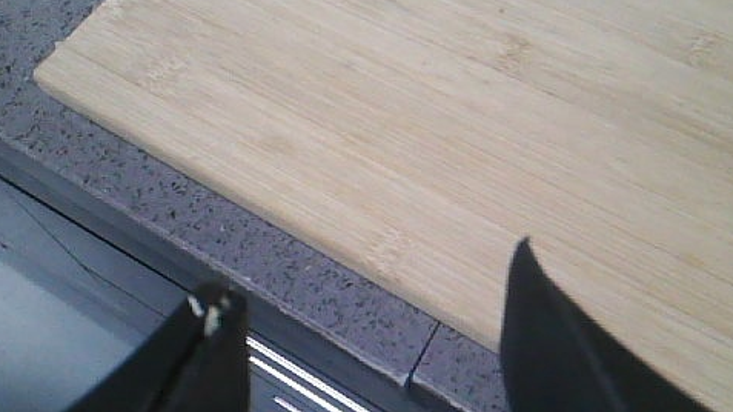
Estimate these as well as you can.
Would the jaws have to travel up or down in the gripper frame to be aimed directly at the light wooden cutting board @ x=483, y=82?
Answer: Move the gripper down.
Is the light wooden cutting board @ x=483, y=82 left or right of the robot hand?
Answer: Going by the photo, right.
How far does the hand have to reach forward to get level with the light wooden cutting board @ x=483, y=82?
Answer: The light wooden cutting board @ x=483, y=82: 8.9 inches.
